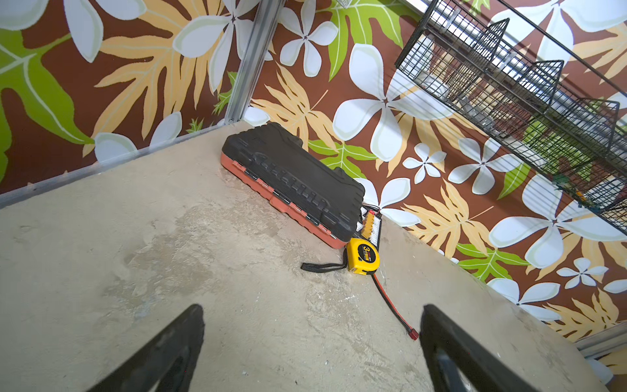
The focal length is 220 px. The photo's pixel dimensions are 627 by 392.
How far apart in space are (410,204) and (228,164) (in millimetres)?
487

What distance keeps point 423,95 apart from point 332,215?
1.176ft

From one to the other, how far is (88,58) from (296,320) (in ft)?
1.201

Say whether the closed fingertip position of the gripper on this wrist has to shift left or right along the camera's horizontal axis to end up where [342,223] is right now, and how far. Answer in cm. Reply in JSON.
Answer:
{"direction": "right", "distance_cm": 5.1}

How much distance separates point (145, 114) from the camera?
0.356 metres

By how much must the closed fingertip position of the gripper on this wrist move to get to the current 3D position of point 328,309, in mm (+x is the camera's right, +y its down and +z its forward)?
(23, 97, 204)

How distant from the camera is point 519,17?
41.5cm

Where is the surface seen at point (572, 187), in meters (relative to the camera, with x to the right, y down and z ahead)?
(0.460, -0.009, 0.387)

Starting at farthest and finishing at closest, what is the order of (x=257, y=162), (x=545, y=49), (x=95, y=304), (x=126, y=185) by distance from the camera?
(x=545, y=49) > (x=257, y=162) > (x=126, y=185) > (x=95, y=304)

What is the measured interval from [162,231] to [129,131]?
7.63 inches

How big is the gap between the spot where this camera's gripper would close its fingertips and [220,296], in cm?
18.5

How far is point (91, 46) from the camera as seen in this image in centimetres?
24.1

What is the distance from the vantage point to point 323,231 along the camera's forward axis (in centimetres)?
37.4

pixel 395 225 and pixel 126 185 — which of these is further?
pixel 395 225

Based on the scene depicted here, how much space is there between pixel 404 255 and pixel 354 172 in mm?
238

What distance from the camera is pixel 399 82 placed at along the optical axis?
504 millimetres

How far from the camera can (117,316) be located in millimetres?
187

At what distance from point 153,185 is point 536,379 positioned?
74.3 centimetres

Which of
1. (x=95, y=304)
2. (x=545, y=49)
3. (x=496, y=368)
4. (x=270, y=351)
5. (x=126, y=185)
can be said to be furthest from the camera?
(x=545, y=49)

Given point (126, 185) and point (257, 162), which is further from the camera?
point (257, 162)

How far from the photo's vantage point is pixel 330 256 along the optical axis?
37.3 cm

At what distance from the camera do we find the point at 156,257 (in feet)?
0.773

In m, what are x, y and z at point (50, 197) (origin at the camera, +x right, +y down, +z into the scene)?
(-0.268, 0.004, 0.225)

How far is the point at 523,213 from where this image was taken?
0.555 meters

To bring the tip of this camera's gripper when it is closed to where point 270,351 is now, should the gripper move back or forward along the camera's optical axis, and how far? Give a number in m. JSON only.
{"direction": "forward", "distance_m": 0.133}

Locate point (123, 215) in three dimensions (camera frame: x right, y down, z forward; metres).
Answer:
(-0.214, 0.024, 0.249)

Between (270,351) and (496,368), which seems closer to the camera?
(496,368)
